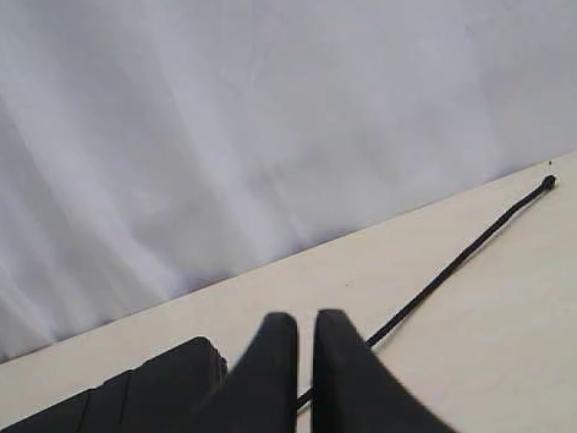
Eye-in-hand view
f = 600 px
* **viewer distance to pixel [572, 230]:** 54 cm
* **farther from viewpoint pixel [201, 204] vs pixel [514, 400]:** Pixel [201, 204]
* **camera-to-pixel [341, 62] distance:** 65 cm
